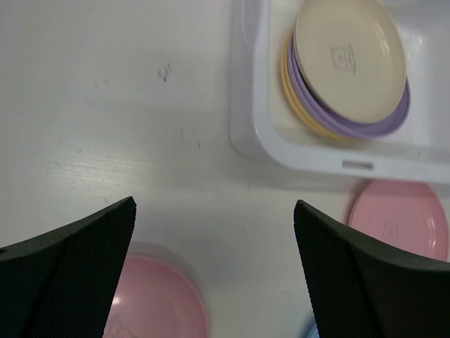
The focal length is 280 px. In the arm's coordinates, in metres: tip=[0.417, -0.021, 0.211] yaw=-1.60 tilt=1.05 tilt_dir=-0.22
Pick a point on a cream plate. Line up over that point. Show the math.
Cream plate: at (349, 48)
Spot straight below the gripper: (170, 206)
Gap right in the image: about 0.236 m
Gap up in the image: about 0.222 m
Image right, in the arm's axes = (cos(yaw), sin(yaw)) = (cos(-1.60), sin(-1.60)) = (-0.029, -1.000)
Image up, in the arm's axes = (-sin(yaw), cos(yaw)) = (1.000, -0.029)
Move = gap right * image right + gap up * image up = 0.236 * (-0.029, -1.000) + 0.222 * (1.000, -0.029) = (0.215, -0.242) m
New position = tip + move = (0.417, -0.021) + (0.215, -0.242) = (0.632, -0.263) m
Length of the move = sqrt(0.215^2 + (-0.242)^2) = 0.324 m
Lined up before the move (within 0.02 m)? 0.324 >= 0.02, so no
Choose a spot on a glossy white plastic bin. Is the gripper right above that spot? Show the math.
Glossy white plastic bin: at (266, 132)
Spot straight below the gripper: (170, 206)
Gap right in the image: about 0.058 m
Gap up in the image: about 0.060 m
Image right, in the arm's axes = (cos(yaw), sin(yaw)) = (cos(-1.60), sin(-1.60)) = (-0.029, -1.000)
Image up, in the arm's axes = (-sin(yaw), cos(yaw)) = (1.000, -0.029)
Move = gap right * image right + gap up * image up = 0.058 * (-0.029, -1.000) + 0.060 * (1.000, -0.029) = (0.058, -0.060) m
New position = tip + move = (0.417, -0.021) + (0.058, -0.060) = (0.475, -0.081) m
Length of the move = sqrt(0.058^2 + (-0.060)^2) = 0.083 m
Lined up (within 0.02 m)? 0.083 >= 0.02, so no
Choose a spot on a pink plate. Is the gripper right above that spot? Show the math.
Pink plate: at (402, 214)
Spot straight below the gripper: (170, 206)
Gap right in the image: about 0.373 m
Gap up in the image: about -0.010 m
Image right, in the arm's axes = (cos(yaw), sin(yaw)) = (cos(-1.60), sin(-1.60)) = (-0.029, -1.000)
Image up, in the arm's axes = (-sin(yaw), cos(yaw)) = (1.000, -0.029)
Move = gap right * image right + gap up * image up = 0.373 * (-0.029, -1.000) + (-0.010) * (1.000, -0.029) = (-0.021, -0.373) m
New position = tip + move = (0.417, -0.021) + (-0.021, -0.373) = (0.396, -0.394) m
Length of the move = sqrt((-0.021)^2 + (-0.373)^2) = 0.374 m
Lined up (within 0.02 m)? 0.374 >= 0.02, so no
